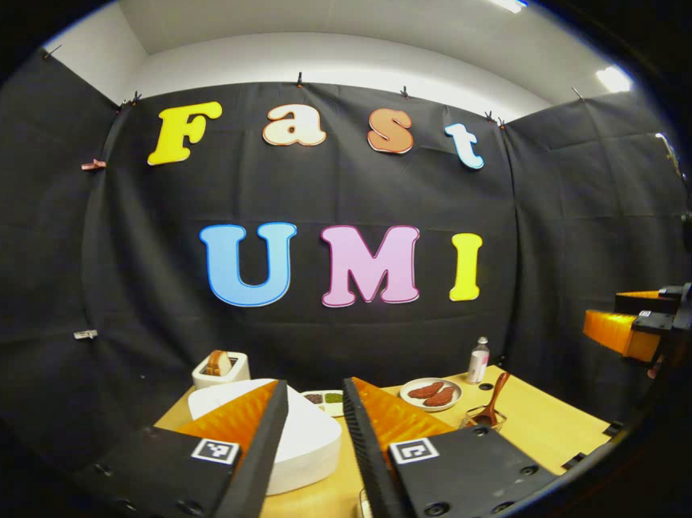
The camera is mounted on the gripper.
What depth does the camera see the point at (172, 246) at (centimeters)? 70.6 cm
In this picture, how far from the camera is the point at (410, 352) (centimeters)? 85.4 cm
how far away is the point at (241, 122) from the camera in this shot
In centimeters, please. 78.8 cm
